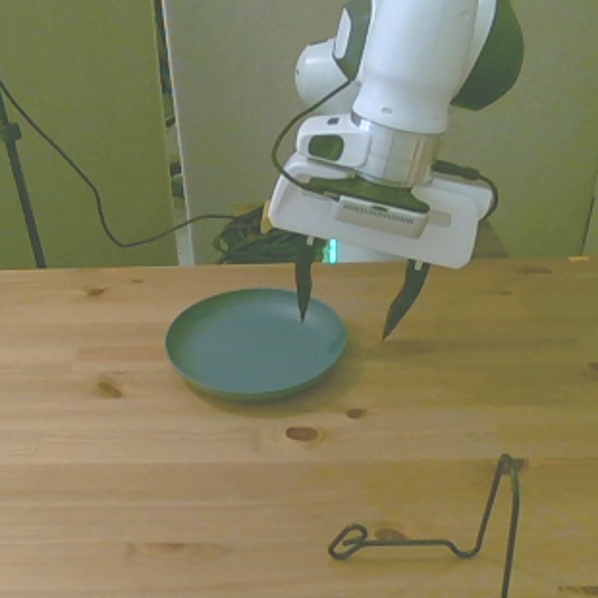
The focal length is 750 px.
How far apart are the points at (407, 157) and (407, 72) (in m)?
0.072
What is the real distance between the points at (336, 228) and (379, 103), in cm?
12.7
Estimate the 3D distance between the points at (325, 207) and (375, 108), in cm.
10.6
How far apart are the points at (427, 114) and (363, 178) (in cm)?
8.2
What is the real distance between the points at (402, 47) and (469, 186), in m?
0.150
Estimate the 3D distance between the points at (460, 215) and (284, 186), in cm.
16.5
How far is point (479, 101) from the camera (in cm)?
72.8
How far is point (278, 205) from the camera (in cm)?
71.5
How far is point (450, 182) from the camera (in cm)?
69.5
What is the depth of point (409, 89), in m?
0.626
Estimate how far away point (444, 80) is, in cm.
62.3
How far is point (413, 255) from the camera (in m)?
0.720
